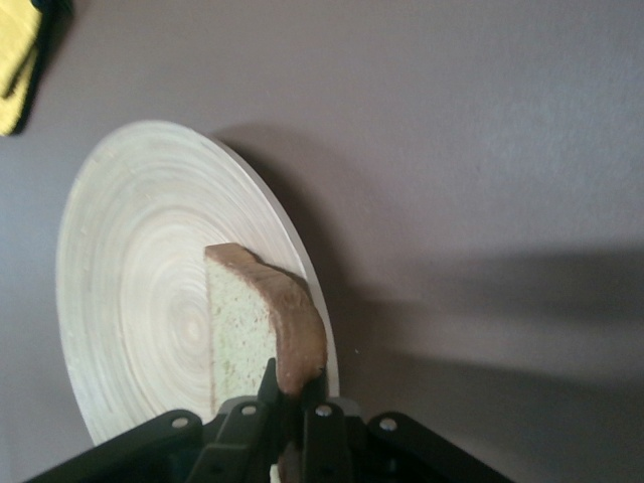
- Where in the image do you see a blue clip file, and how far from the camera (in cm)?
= Can't see any blue clip file
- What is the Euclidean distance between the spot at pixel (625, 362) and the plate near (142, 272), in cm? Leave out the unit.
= 32.3
